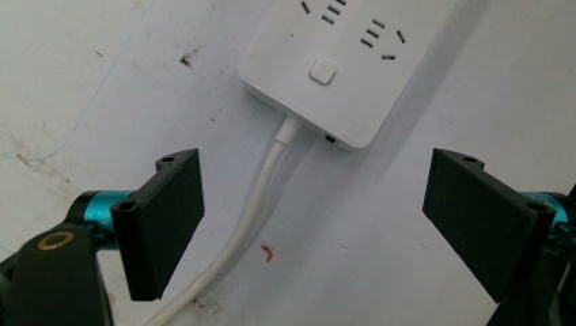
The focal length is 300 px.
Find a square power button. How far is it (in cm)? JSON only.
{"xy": [322, 69], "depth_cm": 16.1}
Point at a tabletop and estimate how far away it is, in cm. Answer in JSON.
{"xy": [80, 82], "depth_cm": 19.5}
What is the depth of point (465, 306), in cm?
18.8
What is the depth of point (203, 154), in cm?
19.2
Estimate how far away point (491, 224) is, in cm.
7.6
